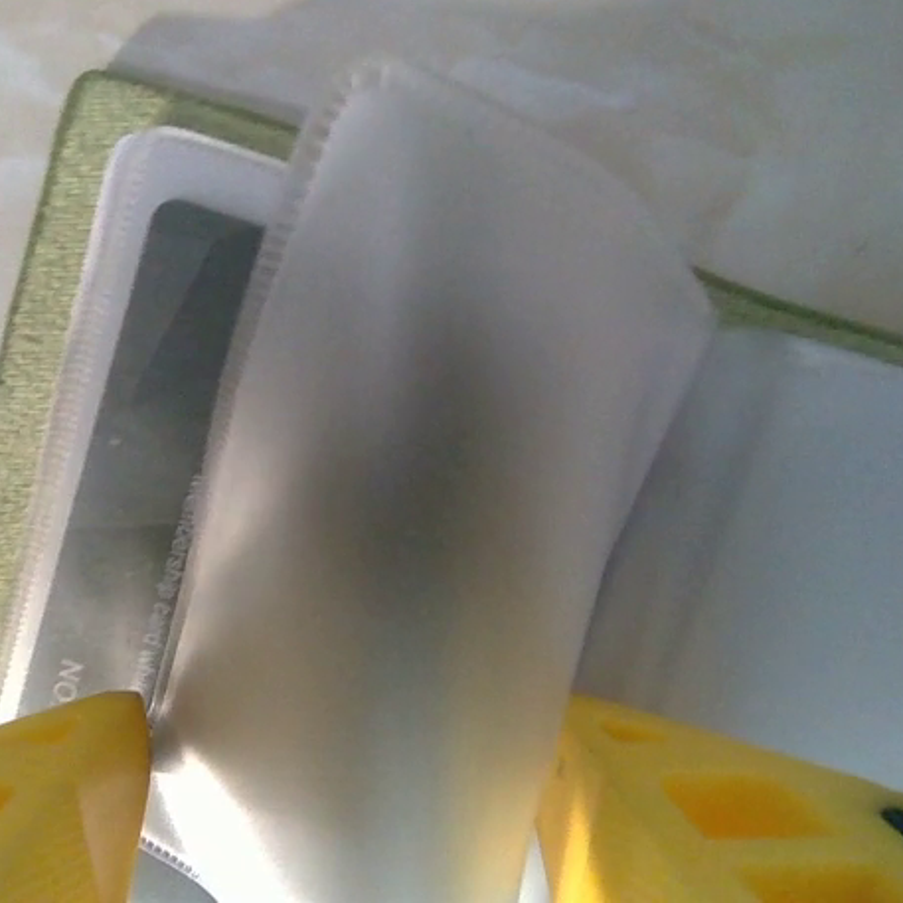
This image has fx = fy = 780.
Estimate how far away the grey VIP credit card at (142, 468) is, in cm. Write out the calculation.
Actual size ≈ 1.3 cm
Edges: (87, 454), (196, 483)
Apparent size = √((196 − 87)² + (483 − 454)²) = 113 px
Distance from the camera = focal length × actual size / apparent size = 780 × 1.3 / 113 = 9.0 cm
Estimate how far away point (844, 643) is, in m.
0.09
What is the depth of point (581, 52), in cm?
9.0
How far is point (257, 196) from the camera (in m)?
0.08
